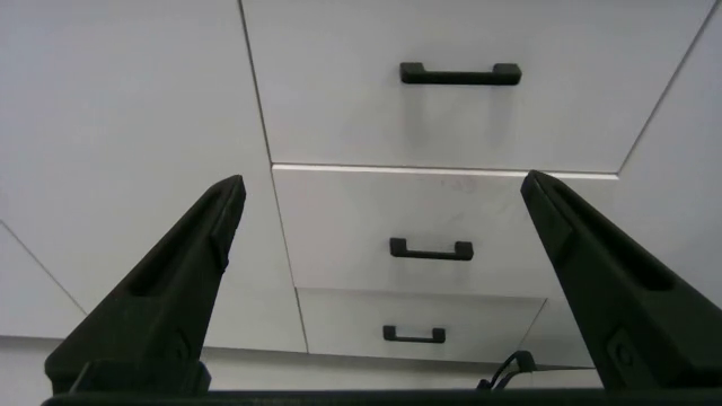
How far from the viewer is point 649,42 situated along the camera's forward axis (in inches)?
11.87

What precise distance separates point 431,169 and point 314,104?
5.44 inches

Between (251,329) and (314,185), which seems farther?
(251,329)

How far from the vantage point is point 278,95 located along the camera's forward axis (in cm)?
34.4

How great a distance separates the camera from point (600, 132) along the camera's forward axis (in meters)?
0.355

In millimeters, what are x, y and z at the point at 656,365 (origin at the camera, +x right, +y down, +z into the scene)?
(60, 32, 74)

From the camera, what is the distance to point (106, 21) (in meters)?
0.307

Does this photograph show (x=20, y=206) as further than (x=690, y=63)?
Yes

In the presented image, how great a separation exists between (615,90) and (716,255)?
1.032ft

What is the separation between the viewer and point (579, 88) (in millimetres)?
328

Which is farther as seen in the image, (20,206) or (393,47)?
(20,206)

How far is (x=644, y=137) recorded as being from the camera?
14.06 inches

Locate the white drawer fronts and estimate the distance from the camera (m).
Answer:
(451,231), 0.440 m

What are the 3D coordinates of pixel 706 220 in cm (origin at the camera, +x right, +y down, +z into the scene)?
(40.9, 1.4, 42.8)

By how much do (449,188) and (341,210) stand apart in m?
0.123

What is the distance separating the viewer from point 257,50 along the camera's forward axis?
1.042ft

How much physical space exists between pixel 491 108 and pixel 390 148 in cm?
10.2

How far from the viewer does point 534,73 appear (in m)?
0.322
